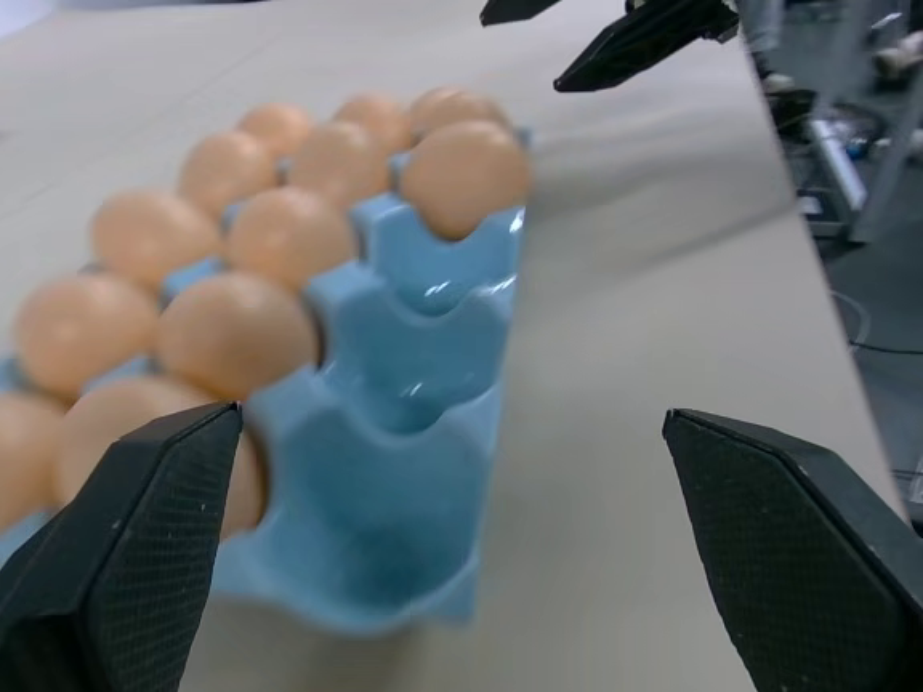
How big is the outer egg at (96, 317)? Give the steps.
Actual span ~ 3.9 cm
Edge pixels: (21, 365), (141, 290)
Span in the image = sqrt((141 - 21)**2 + (365 - 290)**2) = 142 px
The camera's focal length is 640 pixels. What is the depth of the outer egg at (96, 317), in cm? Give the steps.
Depth = focal length * actual span / span in the image = 640 * 3.9 / 142 = 17.6 cm
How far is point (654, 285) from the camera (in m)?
0.24
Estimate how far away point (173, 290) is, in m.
0.20
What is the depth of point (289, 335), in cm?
17.7
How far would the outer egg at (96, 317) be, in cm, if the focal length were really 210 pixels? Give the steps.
Depth = focal length * actual span / span in the image = 210 * 3.9 / 142 = 5.8 cm
